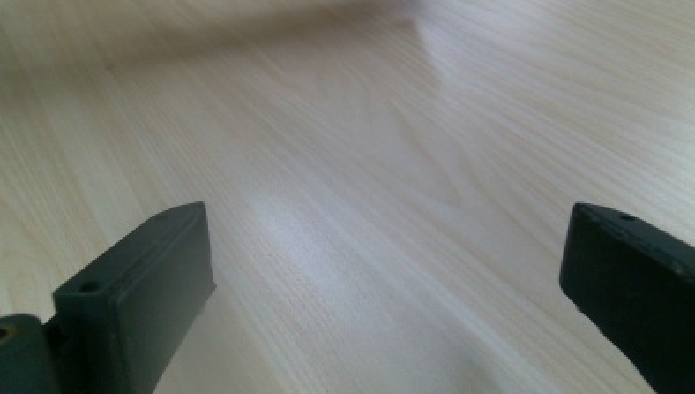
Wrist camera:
(1) what's the gap in depth from the surface at (186, 99) to the surface at (239, 23)
Solution: Approx. 0.040 m.
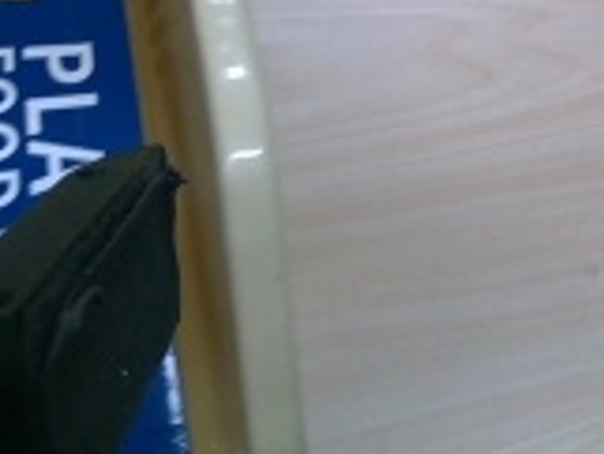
(2) what's the gap in depth from the surface at (200, 13) to the surface at (294, 114)
Solution: Approx. 0.151 m.
